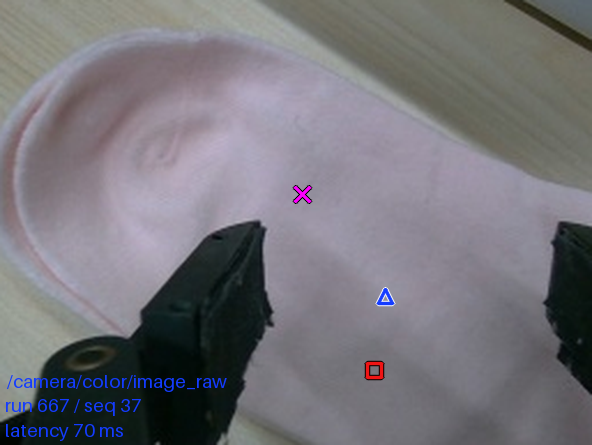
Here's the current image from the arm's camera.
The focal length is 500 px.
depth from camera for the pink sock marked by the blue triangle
12.2 cm
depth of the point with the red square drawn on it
11.8 cm
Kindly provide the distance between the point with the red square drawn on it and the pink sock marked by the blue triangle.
1.8 cm
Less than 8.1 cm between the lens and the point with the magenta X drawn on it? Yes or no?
No
